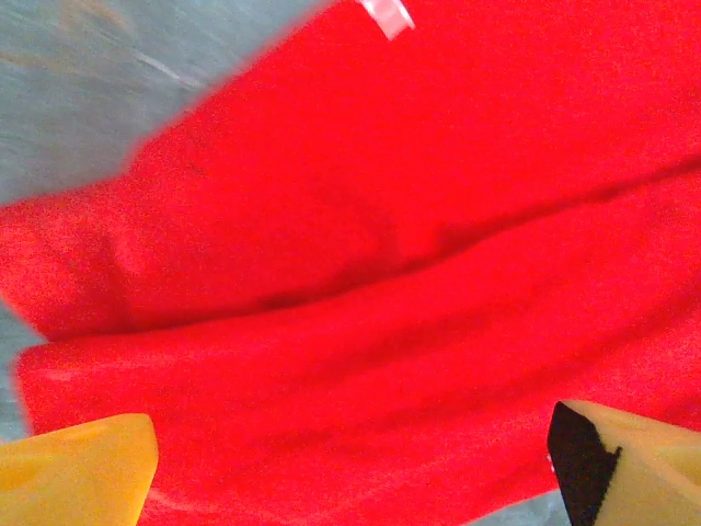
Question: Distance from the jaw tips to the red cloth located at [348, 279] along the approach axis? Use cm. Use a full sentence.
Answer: The approach depth from the fingertips to the red cloth located at [348, 279] is about 6.1 cm.

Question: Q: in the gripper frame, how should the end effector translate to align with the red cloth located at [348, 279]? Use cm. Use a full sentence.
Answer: The planar move that aligns the end effector with the red cloth located at [348, 279] is 0.1 cm left and 0.3 cm up.

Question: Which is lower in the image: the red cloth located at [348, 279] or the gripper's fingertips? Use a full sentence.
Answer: In the image, the gripper's fingertips appear lower than the red cloth located at [348, 279].

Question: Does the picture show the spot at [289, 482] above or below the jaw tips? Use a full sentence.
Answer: The spot at [289, 482] appears below the jaw tips in the picture.

